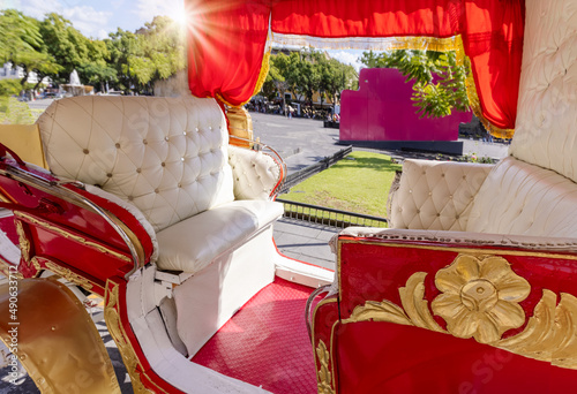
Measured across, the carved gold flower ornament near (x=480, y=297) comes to 19 centimeters.
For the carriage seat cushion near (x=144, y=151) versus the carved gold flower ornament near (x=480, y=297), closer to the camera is the carved gold flower ornament.
